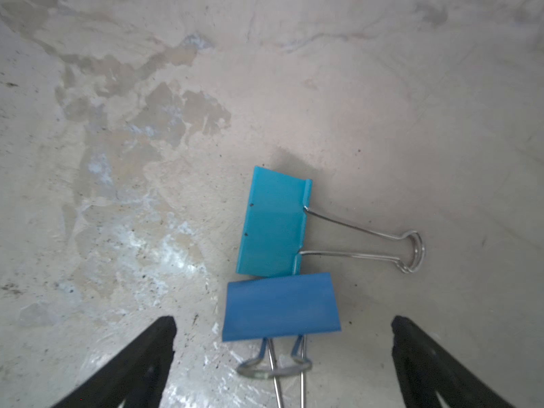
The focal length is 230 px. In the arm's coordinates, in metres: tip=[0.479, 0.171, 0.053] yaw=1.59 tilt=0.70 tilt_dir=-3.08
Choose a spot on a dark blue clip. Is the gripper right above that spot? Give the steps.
Dark blue clip: pixel (279, 306)
Where the gripper would land: (284, 328)
Gap right in the image ≈ -0.003 m
Gap up in the image ≈ 0.008 m
Image right, in the arm's axes = (cos(yaw), sin(yaw)) = (cos(1.59), sin(1.59)) = (-0.019, 1.000)
Image up, in the arm's axes = (-sin(yaw), cos(yaw)) = (-1.000, -0.019)
Move = gap right × image right + gap up × image up = -0.003 × (-0.019, 1.000) + 0.008 × (-1.000, -0.019) = (-0.008, -0.003) m
New position = tip + move = (0.479, 0.171) + (-0.008, -0.003) = (0.471, 0.168) m
Distance to move = √((-0.008)² + (-0.003)²) = 0.009 m
Lined up (within 0.02 m)? 0.009 < 0.02, so yes
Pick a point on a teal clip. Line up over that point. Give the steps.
Teal clip: pixel (270, 223)
Where the gripper would land: (284, 328)
Gap right in the image ≈ -0.008 m
Gap up in the image ≈ 0.044 m
Image right, in the arm's axes = (cos(yaw), sin(yaw)) = (cos(1.59), sin(1.59)) = (-0.019, 1.000)
Image up, in the arm's axes = (-sin(yaw), cos(yaw)) = (-1.000, -0.019)
Move = gap right × image right + gap up × image up = -0.008 × (-0.019, 1.000) + 0.044 × (-1.000, -0.019) = (-0.044, -0.009) m
New position = tip + move = (0.479, 0.171) + (-0.044, -0.009) = (0.435, 0.162) m
Distance to move = √((-0.044)² + (-0.009)²) = 0.045 m
Lined up before the move (within 0.02 m)? 0.045 ≥ 0.02, so no
